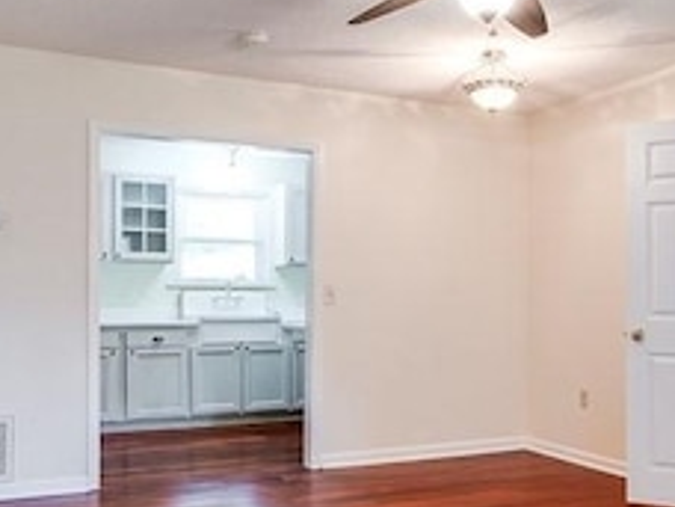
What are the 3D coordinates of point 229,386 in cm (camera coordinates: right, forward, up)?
(-89, 675, -114)

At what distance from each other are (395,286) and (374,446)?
1.07m

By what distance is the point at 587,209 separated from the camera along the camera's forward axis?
17.3 ft

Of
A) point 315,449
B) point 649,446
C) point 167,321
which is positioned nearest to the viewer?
point 649,446

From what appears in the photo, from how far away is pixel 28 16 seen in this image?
4019 mm

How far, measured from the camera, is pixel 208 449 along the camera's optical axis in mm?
5673

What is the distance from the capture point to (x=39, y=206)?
4542 mm

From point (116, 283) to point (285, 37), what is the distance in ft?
12.0

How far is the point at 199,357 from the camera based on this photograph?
664 centimetres

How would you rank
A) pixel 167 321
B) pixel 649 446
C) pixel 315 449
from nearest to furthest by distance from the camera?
pixel 649 446
pixel 315 449
pixel 167 321

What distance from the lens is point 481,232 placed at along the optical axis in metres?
5.67

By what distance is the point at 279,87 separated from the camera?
5.11 metres

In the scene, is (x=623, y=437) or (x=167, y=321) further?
(x=167, y=321)

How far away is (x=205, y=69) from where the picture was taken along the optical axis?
486 cm

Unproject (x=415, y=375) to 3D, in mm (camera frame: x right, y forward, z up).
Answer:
(545, 5406, -839)

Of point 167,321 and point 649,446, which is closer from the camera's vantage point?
point 649,446

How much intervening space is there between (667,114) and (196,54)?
9.00 ft

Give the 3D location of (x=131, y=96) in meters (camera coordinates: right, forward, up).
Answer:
(-1.18, 4.76, 0.89)

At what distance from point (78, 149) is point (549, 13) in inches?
104

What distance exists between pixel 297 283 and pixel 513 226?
261 centimetres

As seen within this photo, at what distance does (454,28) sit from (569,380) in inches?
102

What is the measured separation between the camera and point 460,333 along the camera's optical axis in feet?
18.3
